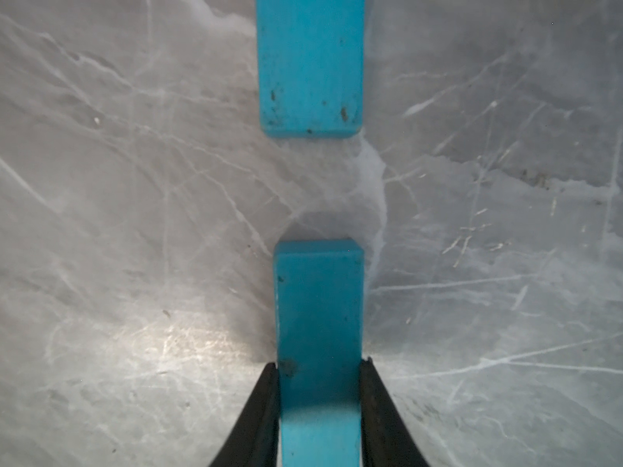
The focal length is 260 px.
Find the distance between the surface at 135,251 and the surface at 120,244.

about 0.5 cm

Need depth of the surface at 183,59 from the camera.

about 8.3 cm

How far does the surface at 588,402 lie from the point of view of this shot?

about 12.3 cm

